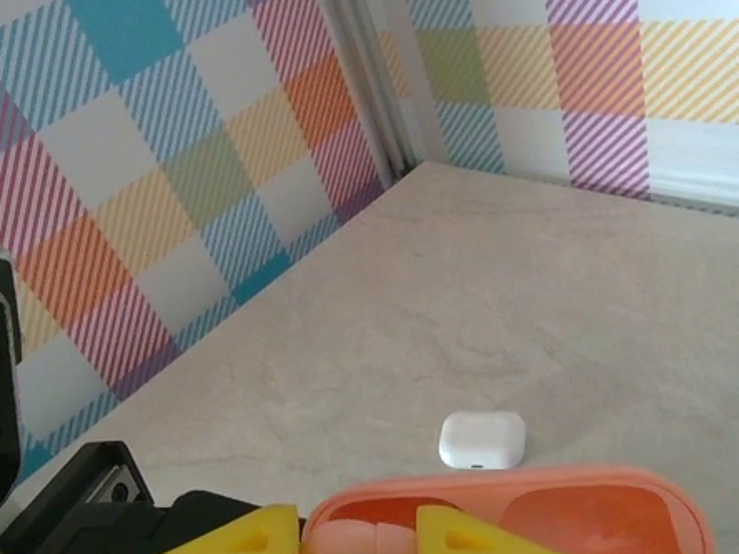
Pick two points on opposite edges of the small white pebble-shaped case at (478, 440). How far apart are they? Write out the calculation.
True size ≈ 5.8 cm
Opposite edges: (440, 440), (525, 440)
Apparent size = 525 - 440 = 85 px
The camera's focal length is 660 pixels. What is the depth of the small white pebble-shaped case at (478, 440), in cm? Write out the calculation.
Distance from the camera = focal length * true size / apparent size = 660 * 5.8 / 85 = 45.0 cm
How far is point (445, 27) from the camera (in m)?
0.696
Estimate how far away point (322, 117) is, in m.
0.796
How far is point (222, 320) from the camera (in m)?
0.782
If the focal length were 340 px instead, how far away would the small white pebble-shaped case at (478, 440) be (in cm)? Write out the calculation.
Distance from the camera = focal length * true size / apparent size = 340 * 5.8 / 85 = 23.2 cm
